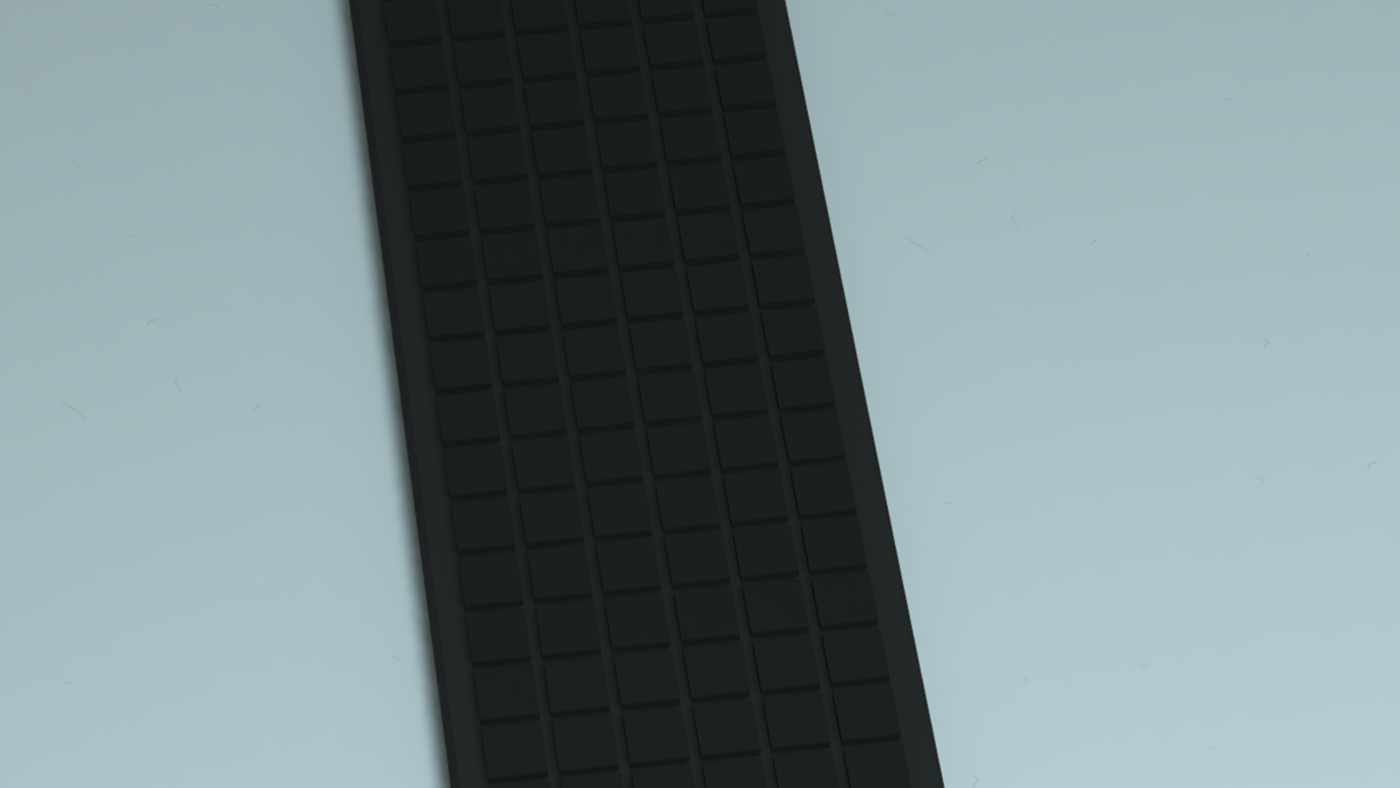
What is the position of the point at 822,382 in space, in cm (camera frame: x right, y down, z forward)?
(3.5, -0.3, 141.5)

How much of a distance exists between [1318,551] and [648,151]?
0.230 m

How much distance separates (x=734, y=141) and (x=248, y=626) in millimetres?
213

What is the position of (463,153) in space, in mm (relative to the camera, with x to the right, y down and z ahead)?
(-69, -71, 1470)

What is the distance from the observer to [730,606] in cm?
136.6

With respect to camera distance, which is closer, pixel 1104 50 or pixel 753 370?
pixel 753 370

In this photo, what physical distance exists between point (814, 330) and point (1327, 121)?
183mm

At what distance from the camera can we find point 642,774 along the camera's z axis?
1.331m

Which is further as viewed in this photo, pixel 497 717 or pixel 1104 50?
pixel 1104 50

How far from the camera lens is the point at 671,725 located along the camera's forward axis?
1.341 meters

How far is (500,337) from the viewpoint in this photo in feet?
4.669

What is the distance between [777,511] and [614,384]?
6.4cm

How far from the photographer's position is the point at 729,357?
1420mm

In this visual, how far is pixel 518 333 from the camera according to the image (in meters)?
1.428

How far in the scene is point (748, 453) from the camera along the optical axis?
1.399m

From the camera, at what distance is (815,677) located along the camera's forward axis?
1.352 meters

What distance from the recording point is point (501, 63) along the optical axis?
1.488 m

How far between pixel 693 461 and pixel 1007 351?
0.107 meters

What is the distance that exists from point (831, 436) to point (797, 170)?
0.101m

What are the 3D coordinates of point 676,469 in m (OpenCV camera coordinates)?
(-0.007, 0.021, 1.395)

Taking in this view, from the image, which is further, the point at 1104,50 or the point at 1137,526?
the point at 1104,50
